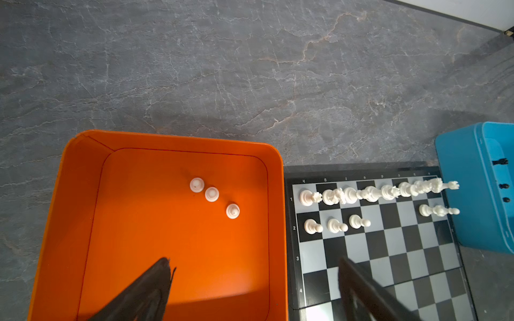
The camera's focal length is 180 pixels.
1. Which is positioned farther from the gripper's fingertips, the board at (x=405, y=250) or the orange tray at (x=127, y=215)?
the board
2. If the robot picked up the orange tray at (x=127, y=215) and set it down at the rectangular blue plastic tray at (x=468, y=147), would the object move farther from the camera or closer to the camera?
farther
3. Is the rectangular blue plastic tray at (x=468, y=147) found to the left or right of the orange tray at (x=127, y=215) in this wrist-cam image?
right
4. The rectangular blue plastic tray at (x=468, y=147) doesn't move. Which direction in the frame, up or down, does the orange tray at (x=127, y=215) have to travel to reach it?
up
